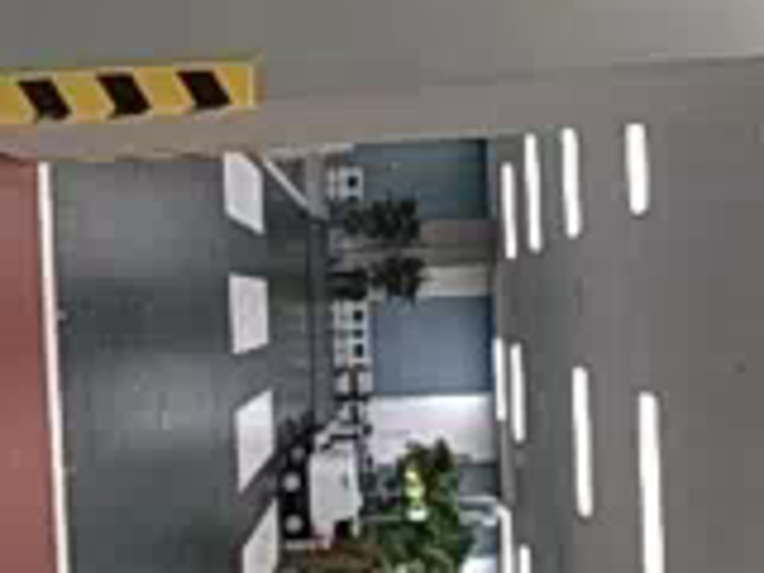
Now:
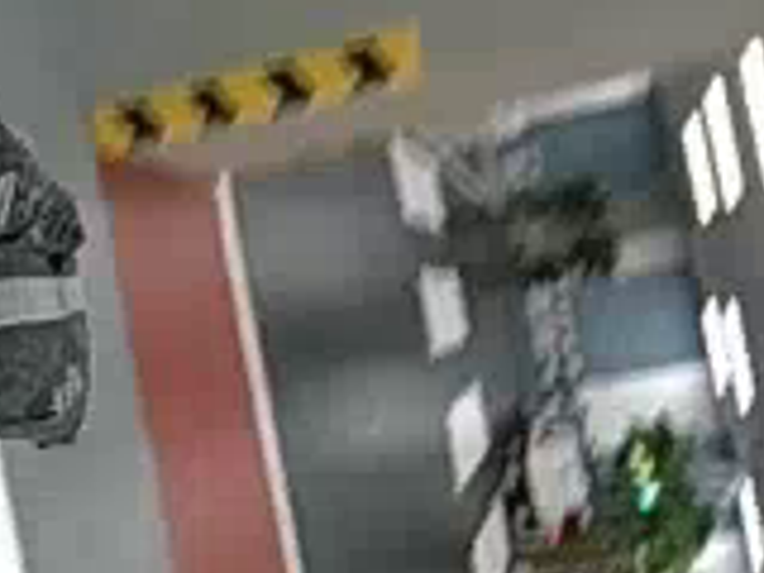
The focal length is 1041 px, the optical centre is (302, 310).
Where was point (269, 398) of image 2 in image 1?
[62, 387]
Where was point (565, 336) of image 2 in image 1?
[360, 355]
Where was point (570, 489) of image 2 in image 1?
[345, 501]
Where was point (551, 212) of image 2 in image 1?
[368, 227]
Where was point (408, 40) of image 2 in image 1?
[246, 71]
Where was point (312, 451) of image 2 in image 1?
[98, 442]
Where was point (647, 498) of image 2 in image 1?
[414, 517]
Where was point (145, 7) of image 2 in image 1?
out of view
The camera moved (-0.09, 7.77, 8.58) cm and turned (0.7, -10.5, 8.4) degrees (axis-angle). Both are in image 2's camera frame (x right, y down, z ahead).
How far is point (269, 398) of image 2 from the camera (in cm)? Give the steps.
Match in image 1: (62, 387)
Lens distortion: small
With the camera's turn undone = (62, 387) rotated by (-0.7, 10.5, -8.4) degrees = (270, 418)
Shift in y = 418 - 398 = 20 px
Pixels from centre = 418 - 310 = 108 px
Depth = (focal length × move down - pixels from centre × move ahead) / shift = (1041 × 7.77 - 108 × 8.58) / 20 = (8088.57 - 926.64) / 20 = 7161.93 / 20 = 358.1 cm
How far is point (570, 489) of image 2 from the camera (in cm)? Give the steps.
Match in image 1: (345, 501)
Lens distortion: small
With the camera's turn undone = (345, 501) rotated by (-0.7, 10.5, -8.4) degrees = (569, 497)
Shift in y = 497 - 489 = 8 px, too small to triangulate
Estimated depth ≈ 902.9 cm
